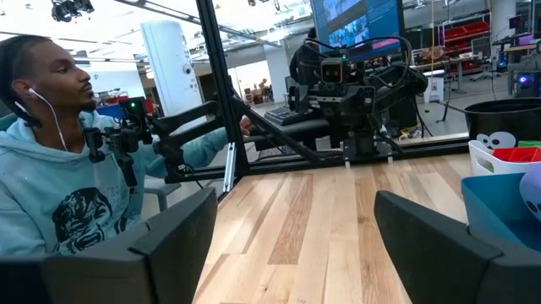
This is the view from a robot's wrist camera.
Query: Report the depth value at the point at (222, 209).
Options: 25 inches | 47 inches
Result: 25 inches
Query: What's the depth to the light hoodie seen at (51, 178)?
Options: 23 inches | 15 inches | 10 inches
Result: 23 inches
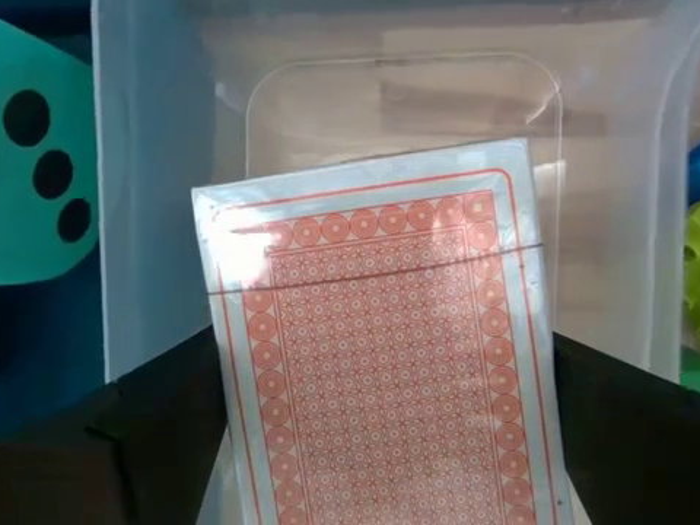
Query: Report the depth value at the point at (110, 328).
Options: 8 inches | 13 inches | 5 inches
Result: 5 inches
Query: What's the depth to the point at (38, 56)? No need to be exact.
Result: 6 inches.
